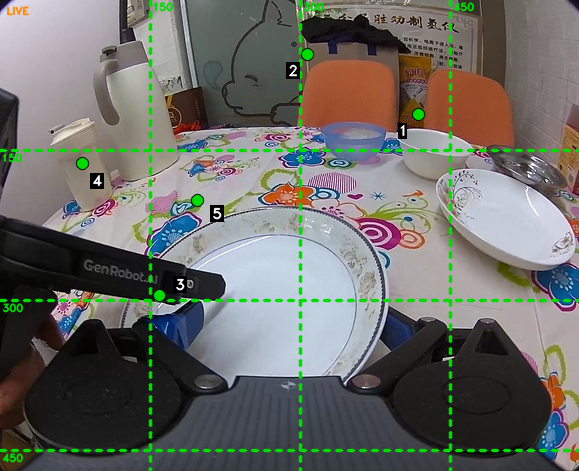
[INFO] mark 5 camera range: 342 mm
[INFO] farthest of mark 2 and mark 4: mark 2
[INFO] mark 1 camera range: 1073 mm
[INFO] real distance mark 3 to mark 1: 1320 mm
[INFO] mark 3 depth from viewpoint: 103 mm
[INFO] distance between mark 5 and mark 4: 216 mm
